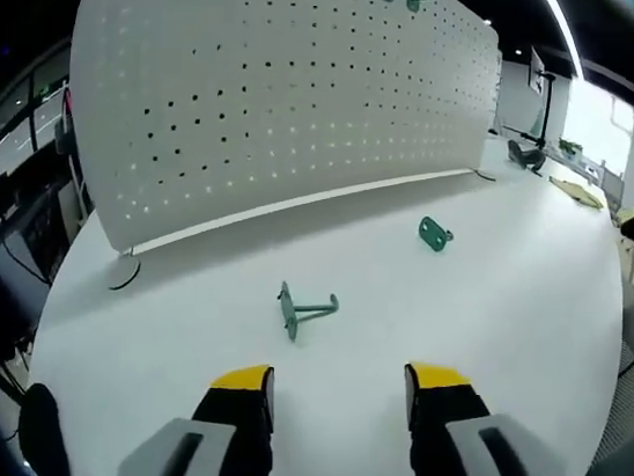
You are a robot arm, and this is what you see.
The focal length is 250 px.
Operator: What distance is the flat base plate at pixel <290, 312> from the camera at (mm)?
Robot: 160
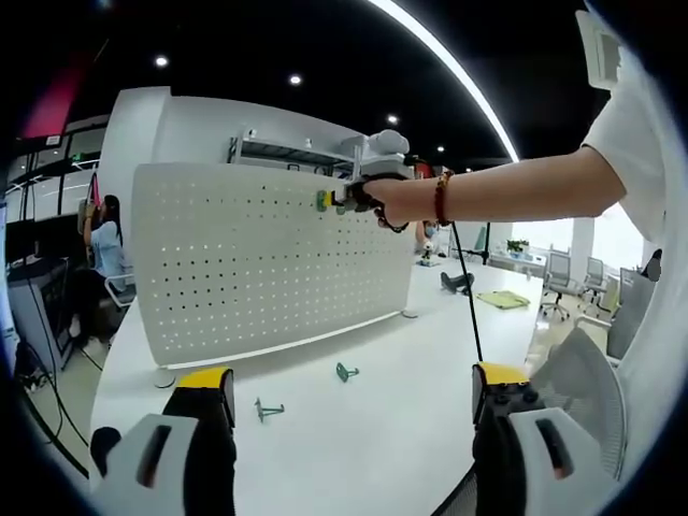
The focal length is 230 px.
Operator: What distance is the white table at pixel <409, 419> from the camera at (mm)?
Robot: 282
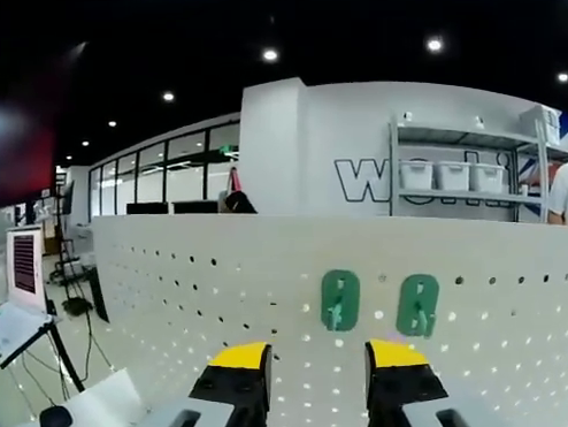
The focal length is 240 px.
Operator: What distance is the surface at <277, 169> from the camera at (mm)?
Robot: 2519
